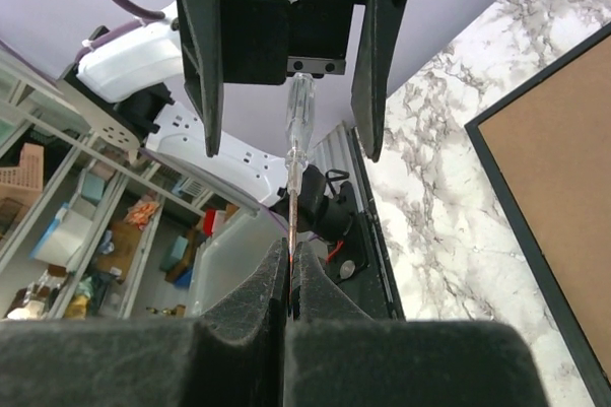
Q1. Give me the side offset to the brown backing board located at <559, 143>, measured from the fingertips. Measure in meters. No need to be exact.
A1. It comes to 0.28 meters right.

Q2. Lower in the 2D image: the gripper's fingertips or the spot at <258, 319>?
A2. In the 2D image, the spot at <258, 319> appears lower than the gripper's fingertips.

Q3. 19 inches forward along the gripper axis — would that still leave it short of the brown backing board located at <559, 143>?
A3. No

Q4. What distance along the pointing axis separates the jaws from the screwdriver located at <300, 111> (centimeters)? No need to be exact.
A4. 7 centimeters from the fingertips.

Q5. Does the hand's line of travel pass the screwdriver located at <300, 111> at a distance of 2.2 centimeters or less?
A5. Yes

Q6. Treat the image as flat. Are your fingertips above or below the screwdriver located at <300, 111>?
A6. In the image, the fingertips are below the screwdriver located at <300, 111>.

